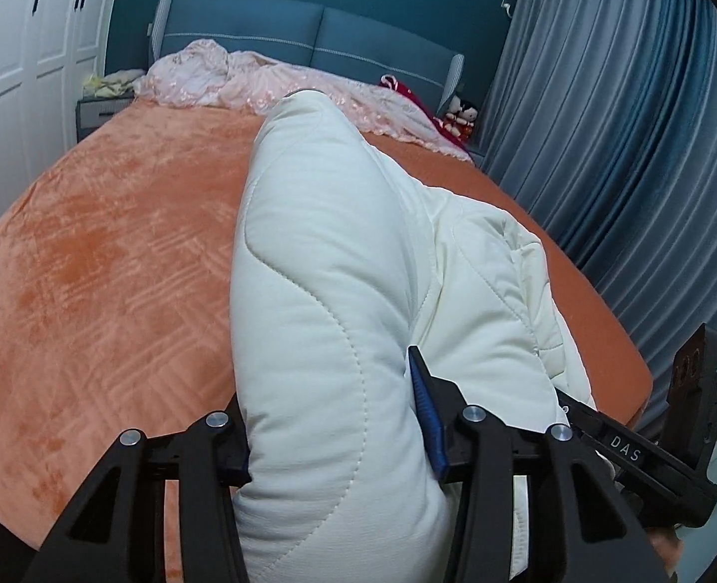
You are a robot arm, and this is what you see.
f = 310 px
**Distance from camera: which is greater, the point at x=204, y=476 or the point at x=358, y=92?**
The point at x=358, y=92.

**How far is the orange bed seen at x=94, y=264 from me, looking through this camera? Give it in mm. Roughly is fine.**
353 mm.

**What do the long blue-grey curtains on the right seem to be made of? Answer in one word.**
Fabric

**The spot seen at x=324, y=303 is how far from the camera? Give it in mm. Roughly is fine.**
103 mm.

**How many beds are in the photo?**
There is one bed.

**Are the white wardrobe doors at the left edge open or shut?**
The white wardrobe doors are shut.

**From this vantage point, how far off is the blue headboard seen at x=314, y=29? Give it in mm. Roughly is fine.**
1275 mm.

